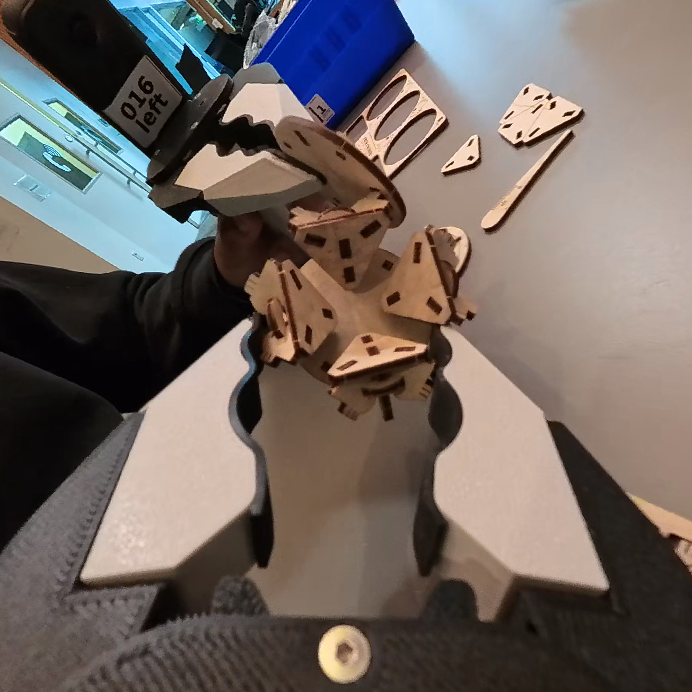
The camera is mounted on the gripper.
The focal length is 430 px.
What's the camera depth reading for the surface at (x=402, y=42) (mm)? Spell it out.
Answer: four hundred seventy-three millimetres
Estimate the distance from the camera to the surface at (x=571, y=487). Measure in mm. Spell it out.
Answer: seventy-four millimetres
how far between the surface at (x=475, y=26) and the surface at (x=571, y=487)
Measure in mm. Spell it out.
Answer: four hundred twenty-seven millimetres
Let me know the depth of the surface at (x=475, y=26). Measure in mm. Spell it out.
Answer: three hundred seventy-four millimetres
Find the depth of the surface at (x=441, y=164). Measure in mm. Spell it out.
Answer: two hundred ninety-one millimetres
whats closer to the camera the surface at (x=335, y=356) or the surface at (x=430, y=617)
Answer: the surface at (x=430, y=617)
What's the distance from my viewpoint to the surface at (x=671, y=535) (mm)? Spell it out.
Answer: one hundred four millimetres
Could you tell me how far apart the surface at (x=402, y=42) and the surface at (x=671, y=535) really are (mm)? Spell it out.
Answer: five hundred twenty-five millimetres
